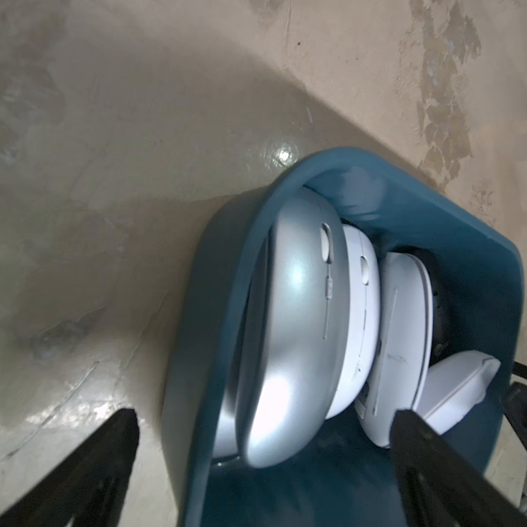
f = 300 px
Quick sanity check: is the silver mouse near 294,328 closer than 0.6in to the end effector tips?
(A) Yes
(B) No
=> (B) No
